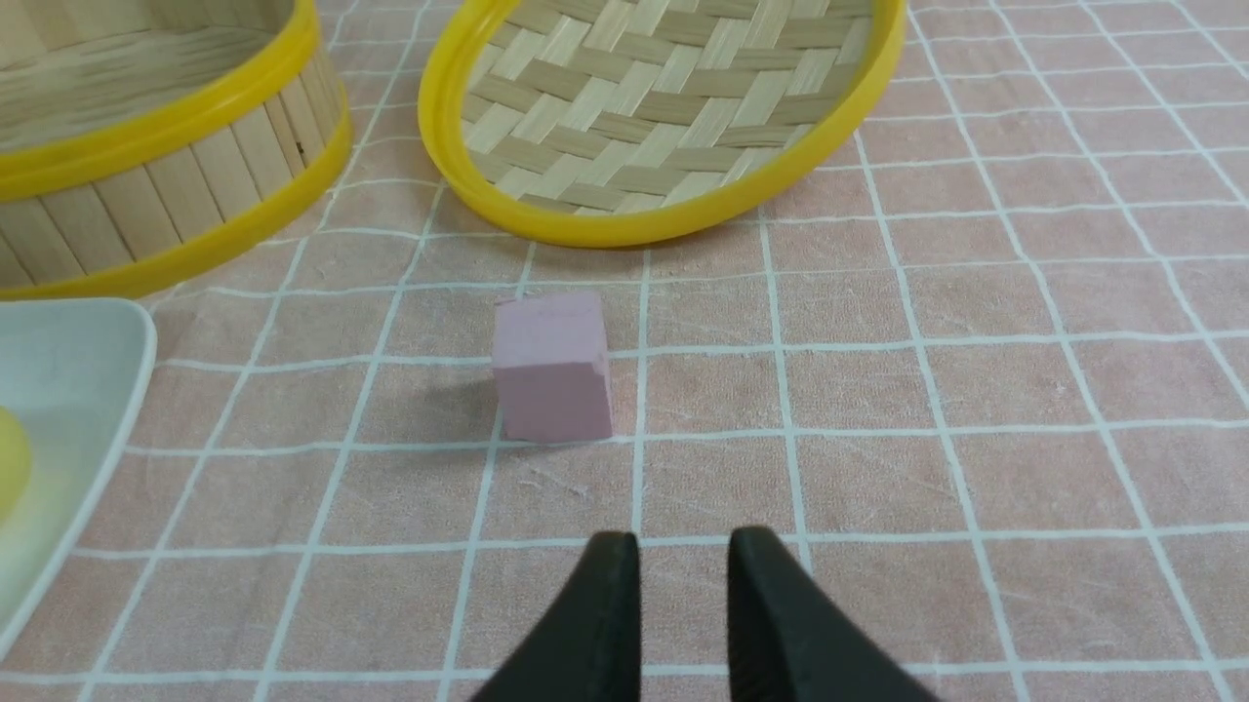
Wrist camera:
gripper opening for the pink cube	3.5 centimetres
